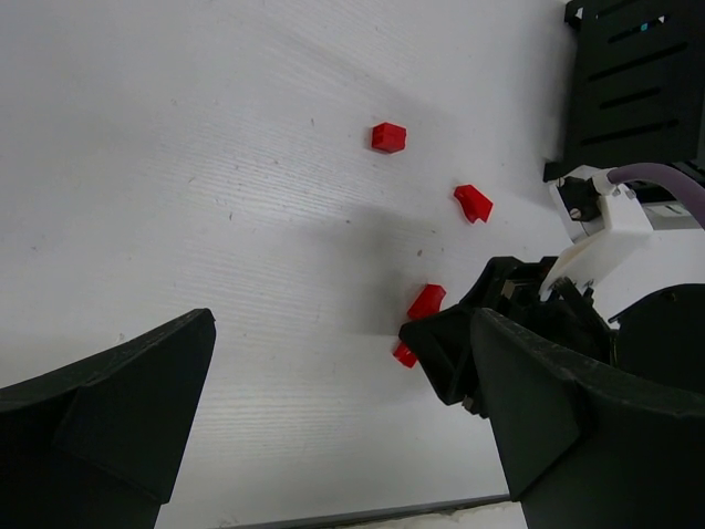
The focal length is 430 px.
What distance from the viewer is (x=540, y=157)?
42.5 cm

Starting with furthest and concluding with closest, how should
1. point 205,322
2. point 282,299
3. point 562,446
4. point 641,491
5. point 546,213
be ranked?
1. point 546,213
2. point 282,299
3. point 205,322
4. point 562,446
5. point 641,491

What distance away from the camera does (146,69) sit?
247 millimetres

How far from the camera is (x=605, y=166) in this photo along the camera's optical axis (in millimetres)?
377

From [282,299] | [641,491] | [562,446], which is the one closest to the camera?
[641,491]

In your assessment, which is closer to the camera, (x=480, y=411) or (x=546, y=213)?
(x=480, y=411)

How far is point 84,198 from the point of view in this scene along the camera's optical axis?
0.765 feet

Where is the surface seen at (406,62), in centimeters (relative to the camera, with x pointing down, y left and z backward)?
(-15.8, -4.2, -34.0)

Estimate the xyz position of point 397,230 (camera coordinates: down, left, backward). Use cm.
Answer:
(-2.6, -3.5, -34.0)

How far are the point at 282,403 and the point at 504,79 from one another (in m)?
0.34

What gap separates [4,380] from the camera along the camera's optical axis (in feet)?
0.71

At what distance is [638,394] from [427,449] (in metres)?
0.32

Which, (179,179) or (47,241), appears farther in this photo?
(179,179)

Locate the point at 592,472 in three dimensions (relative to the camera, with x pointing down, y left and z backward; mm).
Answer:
(36, -41, -73)

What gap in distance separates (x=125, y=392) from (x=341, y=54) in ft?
0.93

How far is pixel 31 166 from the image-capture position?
0.22 metres

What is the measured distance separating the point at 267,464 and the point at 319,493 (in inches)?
1.98

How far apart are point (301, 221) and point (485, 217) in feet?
0.54

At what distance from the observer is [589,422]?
0.243ft

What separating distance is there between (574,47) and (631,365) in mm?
410

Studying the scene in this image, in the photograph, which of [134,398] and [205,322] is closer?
[134,398]

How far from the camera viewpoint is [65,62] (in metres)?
0.23

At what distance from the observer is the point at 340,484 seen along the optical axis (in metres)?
0.32
